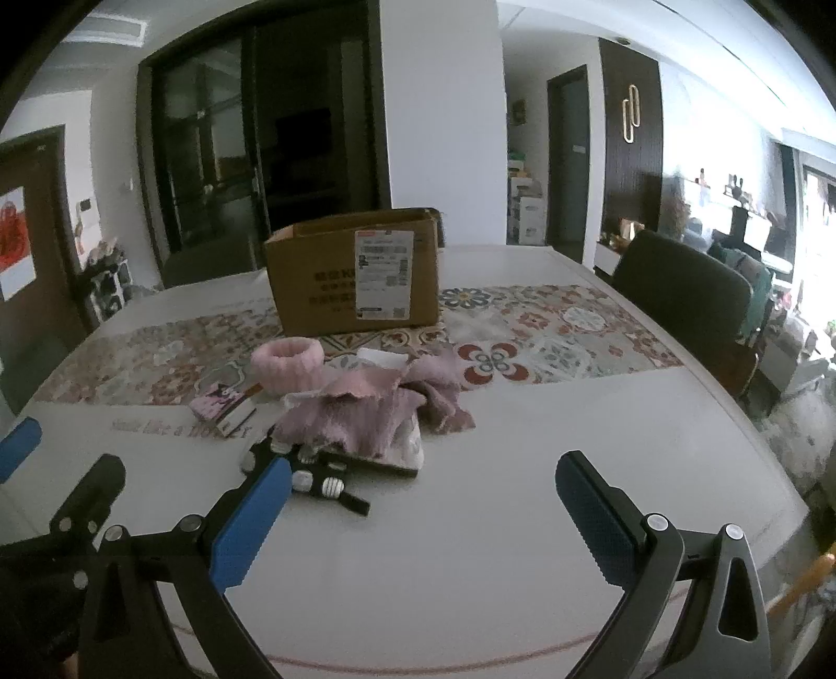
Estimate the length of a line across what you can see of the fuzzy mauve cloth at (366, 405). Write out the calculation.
True size ≈ 7.8 cm
Opposite edges: (354, 369), (383, 456)
Apparent size = sqrt((383 - 354)^2 + (456 - 369)^2) = 92 px
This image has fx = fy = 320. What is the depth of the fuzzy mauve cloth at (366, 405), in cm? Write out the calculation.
Distance = focal length * true size / apparent size = 320 * 7.8 / 92 = 27.1 cm
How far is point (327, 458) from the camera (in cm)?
23.7
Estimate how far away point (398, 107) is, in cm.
119.8
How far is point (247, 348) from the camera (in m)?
0.448
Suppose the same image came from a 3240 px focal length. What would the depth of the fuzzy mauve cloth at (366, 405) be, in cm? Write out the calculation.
Distance = focal length * true size / apparent size = 3240 * 7.8 / 92 = 274.7 cm
